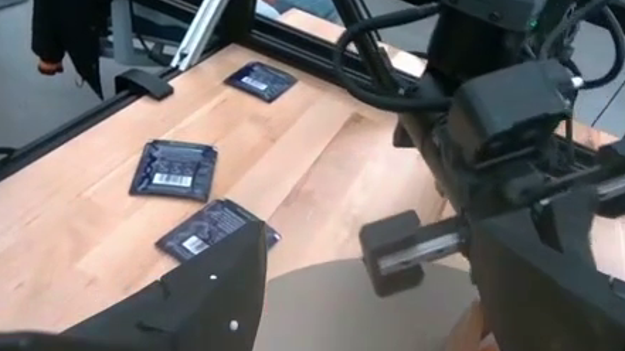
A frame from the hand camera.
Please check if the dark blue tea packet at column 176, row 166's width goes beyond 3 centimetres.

yes

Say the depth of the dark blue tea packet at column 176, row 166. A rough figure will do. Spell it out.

forty-one centimetres

